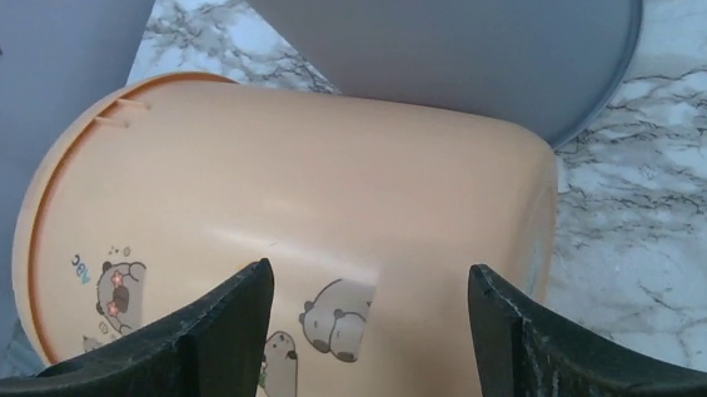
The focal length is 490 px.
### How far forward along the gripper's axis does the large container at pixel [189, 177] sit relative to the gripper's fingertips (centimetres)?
about 7.9 centimetres

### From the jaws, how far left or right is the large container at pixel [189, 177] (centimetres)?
left: 8.6 centimetres

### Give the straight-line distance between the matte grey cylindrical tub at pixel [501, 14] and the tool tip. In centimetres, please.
about 15.6 centimetres

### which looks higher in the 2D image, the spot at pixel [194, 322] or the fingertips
the fingertips

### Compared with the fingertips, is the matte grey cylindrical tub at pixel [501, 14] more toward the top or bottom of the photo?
top

